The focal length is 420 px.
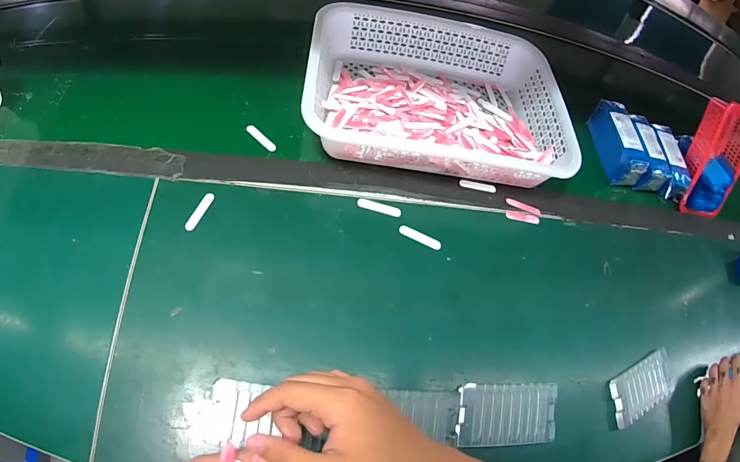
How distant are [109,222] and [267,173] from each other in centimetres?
19.8

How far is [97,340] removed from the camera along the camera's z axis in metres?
0.354

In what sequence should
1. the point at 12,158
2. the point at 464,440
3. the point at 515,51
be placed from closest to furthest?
the point at 464,440 < the point at 12,158 < the point at 515,51

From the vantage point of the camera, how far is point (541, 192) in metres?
0.557

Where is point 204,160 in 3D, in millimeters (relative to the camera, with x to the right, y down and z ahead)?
(-199, -85, 471)

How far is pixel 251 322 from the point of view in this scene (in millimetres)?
402

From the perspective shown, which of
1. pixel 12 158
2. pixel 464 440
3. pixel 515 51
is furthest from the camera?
pixel 515 51

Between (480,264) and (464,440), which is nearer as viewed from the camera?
(464,440)

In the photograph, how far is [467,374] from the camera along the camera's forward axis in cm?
42.3

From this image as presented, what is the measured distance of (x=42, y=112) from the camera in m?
0.466

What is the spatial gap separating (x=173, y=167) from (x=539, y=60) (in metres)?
0.553

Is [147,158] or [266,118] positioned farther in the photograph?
[266,118]

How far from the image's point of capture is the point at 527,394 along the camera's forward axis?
0.413m

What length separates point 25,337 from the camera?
1.083 ft

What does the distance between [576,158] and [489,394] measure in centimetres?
30.2

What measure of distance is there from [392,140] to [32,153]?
48.5 cm

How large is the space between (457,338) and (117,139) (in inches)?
19.23

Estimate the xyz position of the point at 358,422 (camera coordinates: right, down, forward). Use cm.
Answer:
(-0.2, 12.3, 25.1)

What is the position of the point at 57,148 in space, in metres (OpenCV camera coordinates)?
(-0.415, -0.108, 0.438)

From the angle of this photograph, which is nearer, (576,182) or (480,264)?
(480,264)

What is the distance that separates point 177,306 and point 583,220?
53.6cm

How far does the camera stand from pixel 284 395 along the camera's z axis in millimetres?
264

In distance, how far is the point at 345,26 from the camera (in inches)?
22.52
